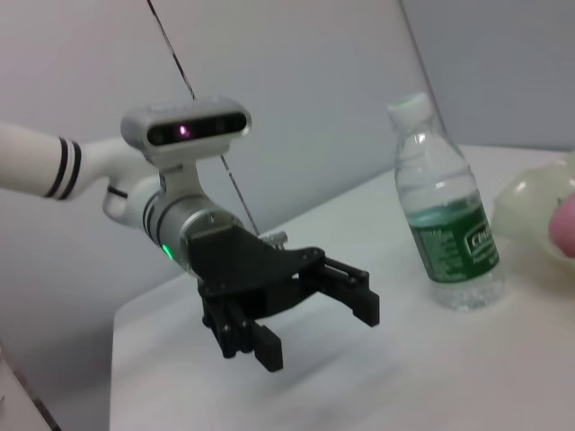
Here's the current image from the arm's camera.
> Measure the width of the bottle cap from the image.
My estimate is 20 millimetres.
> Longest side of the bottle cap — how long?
30 millimetres or so.
